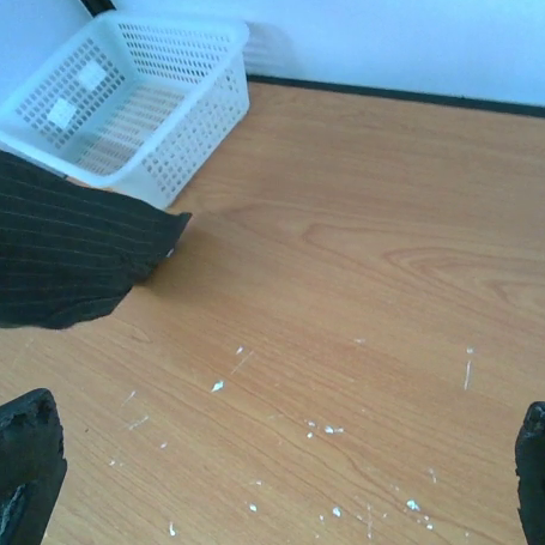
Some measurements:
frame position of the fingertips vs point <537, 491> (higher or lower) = higher
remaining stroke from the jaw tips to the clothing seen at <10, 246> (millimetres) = 215
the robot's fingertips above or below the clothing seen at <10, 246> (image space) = below
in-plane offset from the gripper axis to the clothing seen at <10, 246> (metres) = left: 0.194, down: 0.070
